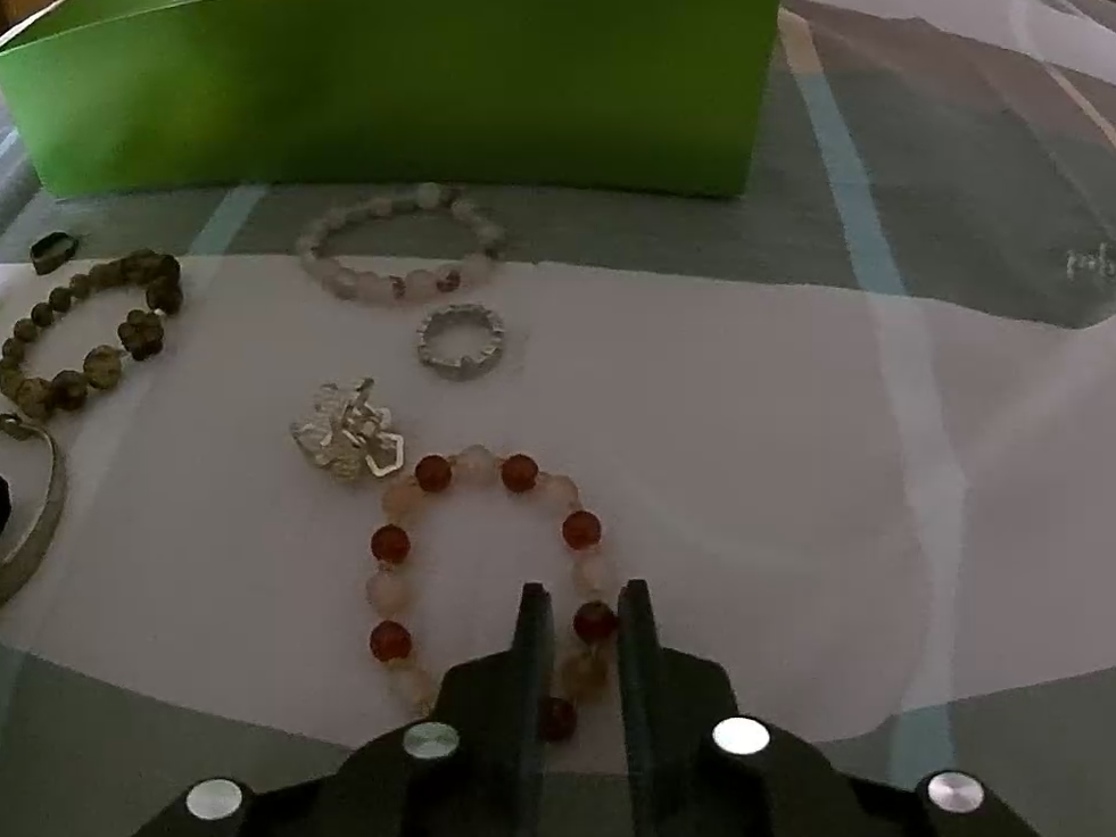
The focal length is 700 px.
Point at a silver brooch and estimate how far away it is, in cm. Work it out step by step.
Position in the image: (350, 439)
Opposite edges: (308, 458), (389, 413)
Span in pixels = √((389 − 308)² + (458 − 413)²) = 93 px
Physical span ≈ 2.1 cm
Depth = focal length × physical span / span in pixels = 700 × 2.1 / 93 = 15.8 cm
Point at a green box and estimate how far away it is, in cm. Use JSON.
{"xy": [489, 28], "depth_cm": 17.0}
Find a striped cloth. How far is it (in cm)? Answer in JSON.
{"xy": [875, 433], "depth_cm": 16.1}
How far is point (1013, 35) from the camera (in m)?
0.365
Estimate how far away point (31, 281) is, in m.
0.191
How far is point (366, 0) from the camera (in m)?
0.162
